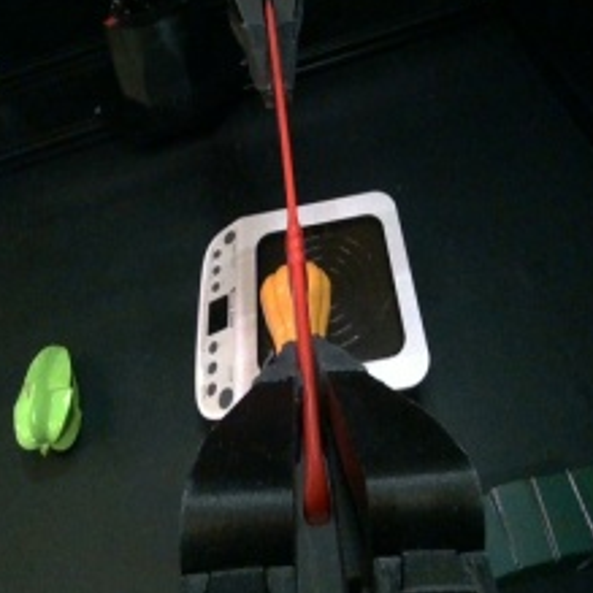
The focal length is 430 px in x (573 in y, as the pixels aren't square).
depth reading for the surface at (134,220): 497 millimetres.
depth reading for the surface at (431,58): 554 millimetres.
depth reading for the white board at (375,266): 354 millimetres.
depth reading for the surface at (556,188): 406 millimetres.
